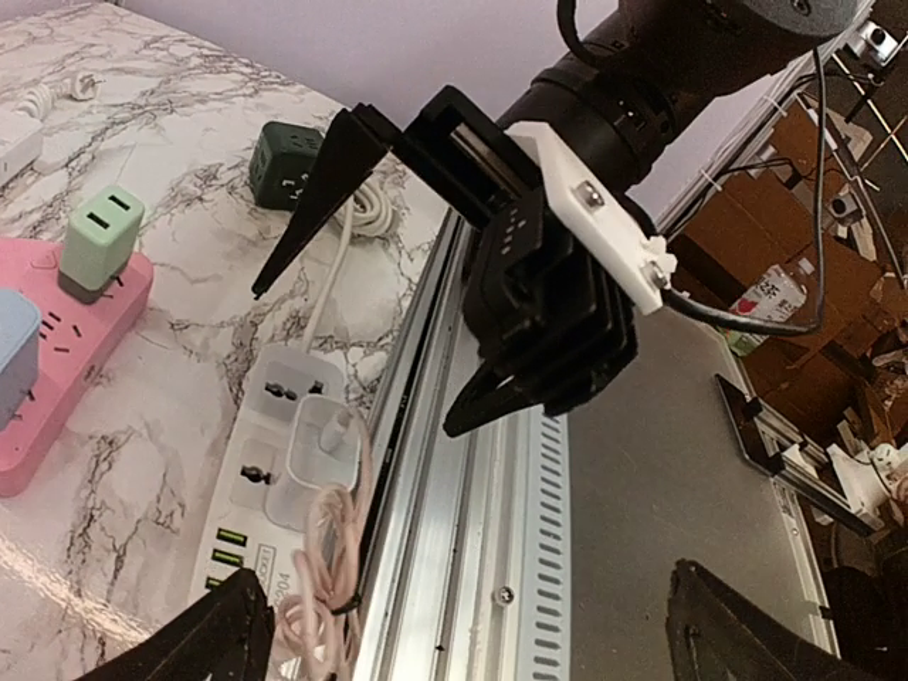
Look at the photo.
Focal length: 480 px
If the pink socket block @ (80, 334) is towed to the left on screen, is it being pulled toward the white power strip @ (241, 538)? no
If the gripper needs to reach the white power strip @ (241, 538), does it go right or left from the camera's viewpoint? left
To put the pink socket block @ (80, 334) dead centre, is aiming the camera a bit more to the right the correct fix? no
